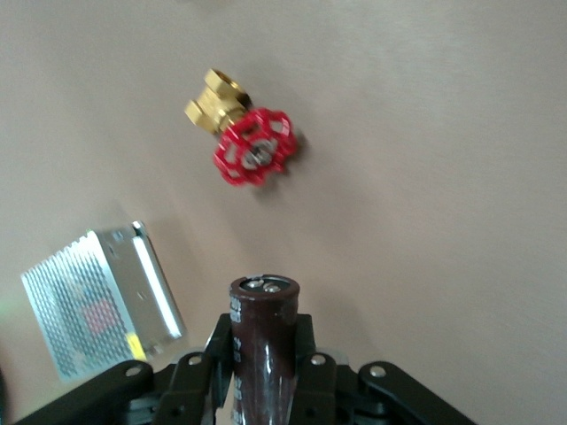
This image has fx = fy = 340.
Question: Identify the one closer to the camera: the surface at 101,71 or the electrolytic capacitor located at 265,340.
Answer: the electrolytic capacitor located at 265,340

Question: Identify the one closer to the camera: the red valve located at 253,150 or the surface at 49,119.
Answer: the red valve located at 253,150

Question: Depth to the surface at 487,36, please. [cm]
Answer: approximately 17.1 cm

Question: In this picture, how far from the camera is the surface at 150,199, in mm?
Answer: approximately 273 mm

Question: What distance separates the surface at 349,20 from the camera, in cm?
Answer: approximately 19.6 cm

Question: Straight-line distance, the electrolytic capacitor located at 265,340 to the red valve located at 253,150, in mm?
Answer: approximately 102 mm

